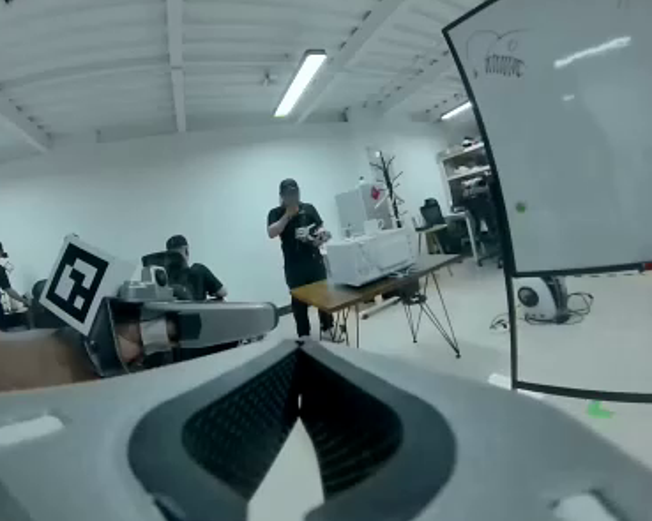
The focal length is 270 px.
Q: For this image, determine the depth of the spot at pixel x=126, y=189.
A: 273 centimetres.
Q: For this image, determine the depth of the spot at pixel x=90, y=165.
A: 249 centimetres.
Q: For this image, determine the depth of the spot at pixel x=379, y=253.
A: 151 centimetres.
Q: For this image, determine the depth of the spot at pixel x=78, y=211.
A: 248 centimetres.
Q: For this image, determine the depth of the spot at pixel x=377, y=45.
A: 233 centimetres.
Q: For this image, determine the depth of the spot at pixel x=492, y=154.
A: 74 centimetres.
Q: how far is the spot at pixel x=492, y=154 from the spot at pixel x=379, y=253 in real life
A: 85 centimetres.
